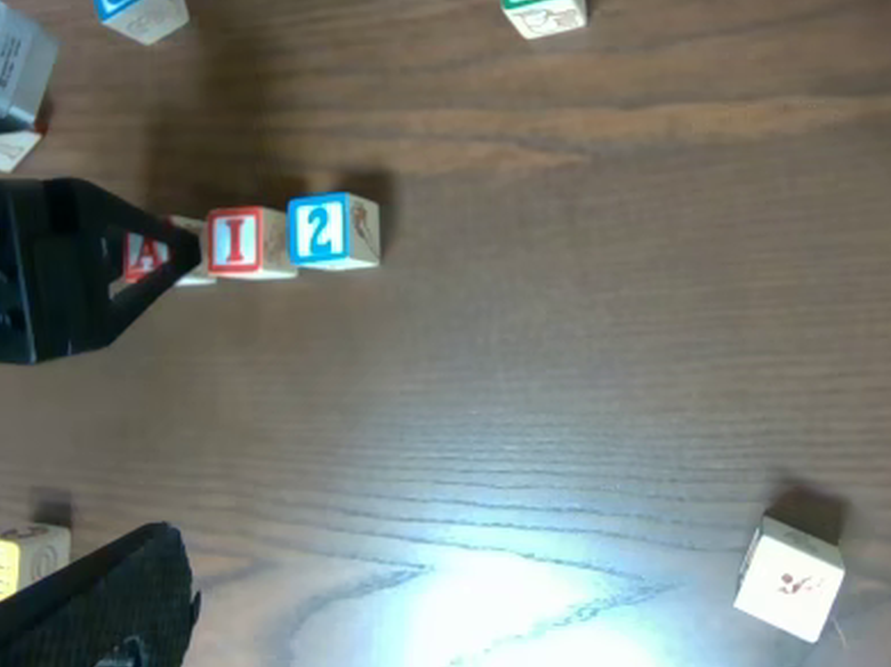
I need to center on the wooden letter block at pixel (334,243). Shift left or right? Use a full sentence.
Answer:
The lateral correction needed for the wooden letter block at pixel (334,243) is to the left.
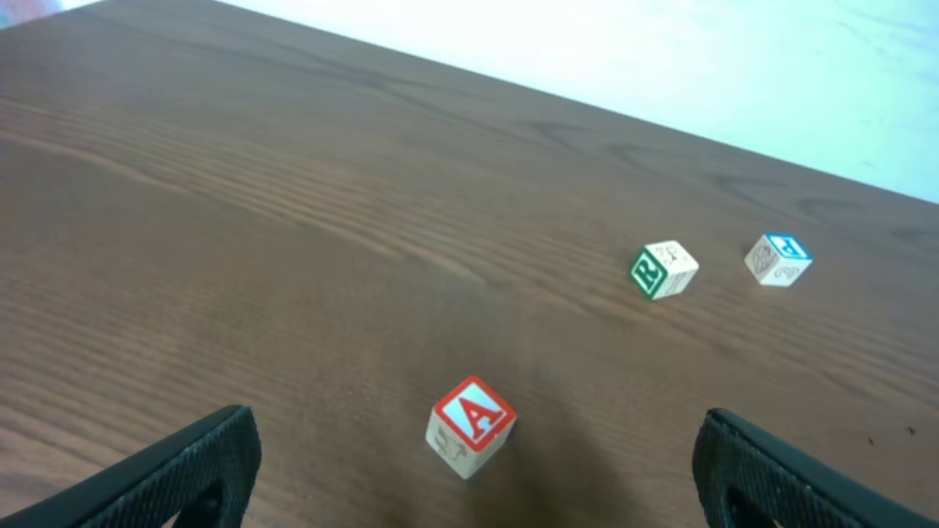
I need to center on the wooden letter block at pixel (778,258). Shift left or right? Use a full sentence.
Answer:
The lateral correction needed for the wooden letter block at pixel (778,258) is to the right.
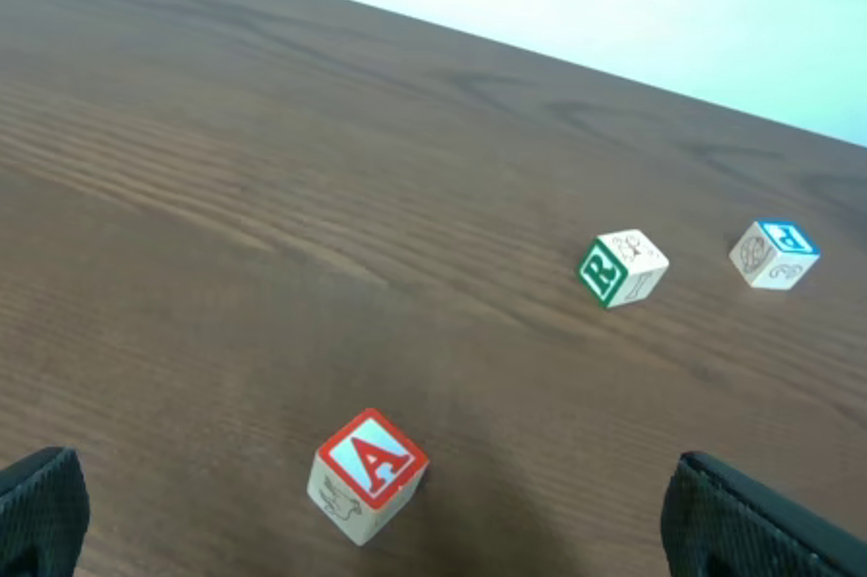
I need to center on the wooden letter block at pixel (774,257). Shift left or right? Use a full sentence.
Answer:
The lateral correction needed for the wooden letter block at pixel (774,257) is to the right.
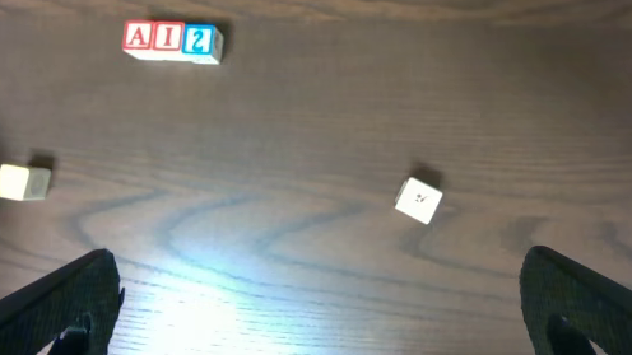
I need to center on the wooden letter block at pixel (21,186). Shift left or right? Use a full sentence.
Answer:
The lateral correction needed for the wooden letter block at pixel (21,186) is to the left.
